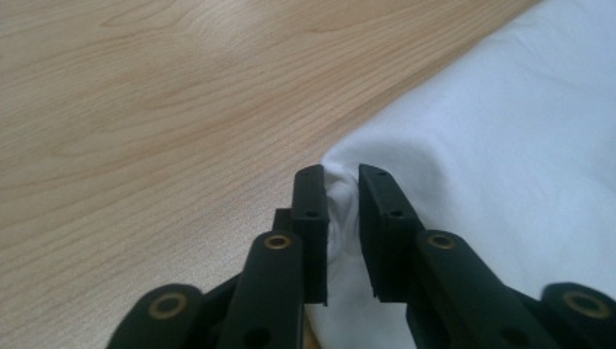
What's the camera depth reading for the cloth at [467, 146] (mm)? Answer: 105
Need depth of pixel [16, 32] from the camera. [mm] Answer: 124
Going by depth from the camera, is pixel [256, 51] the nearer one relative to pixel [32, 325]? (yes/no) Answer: no
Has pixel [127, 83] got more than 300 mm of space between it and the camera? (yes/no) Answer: no
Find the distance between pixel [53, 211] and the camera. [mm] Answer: 98
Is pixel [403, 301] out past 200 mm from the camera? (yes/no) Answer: no
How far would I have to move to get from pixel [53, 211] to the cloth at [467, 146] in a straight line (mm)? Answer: 135
